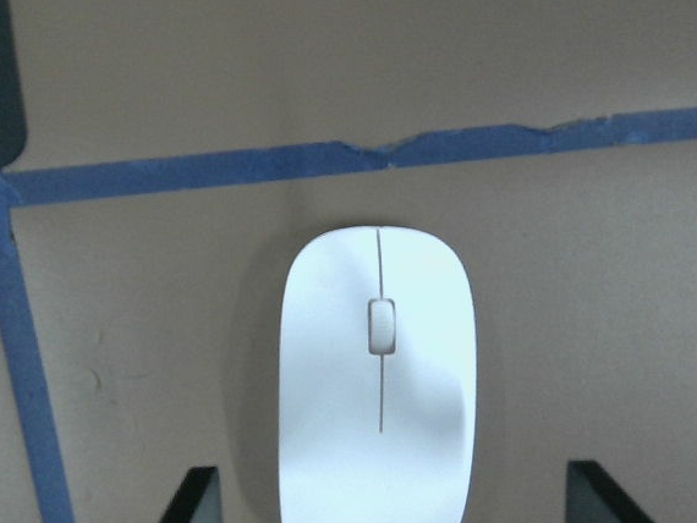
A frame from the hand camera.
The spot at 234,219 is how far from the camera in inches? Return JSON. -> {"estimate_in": 7}
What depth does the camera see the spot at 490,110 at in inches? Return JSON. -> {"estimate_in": 7}
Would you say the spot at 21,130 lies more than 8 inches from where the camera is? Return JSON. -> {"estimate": false}
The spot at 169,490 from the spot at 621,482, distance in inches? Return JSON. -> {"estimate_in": 6}
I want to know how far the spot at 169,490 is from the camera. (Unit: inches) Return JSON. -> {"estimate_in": 7}
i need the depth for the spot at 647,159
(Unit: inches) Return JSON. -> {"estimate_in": 7}
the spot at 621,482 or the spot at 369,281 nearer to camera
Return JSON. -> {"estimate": "spot at 369,281"}
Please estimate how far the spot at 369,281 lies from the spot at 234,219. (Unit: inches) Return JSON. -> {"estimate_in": 2}
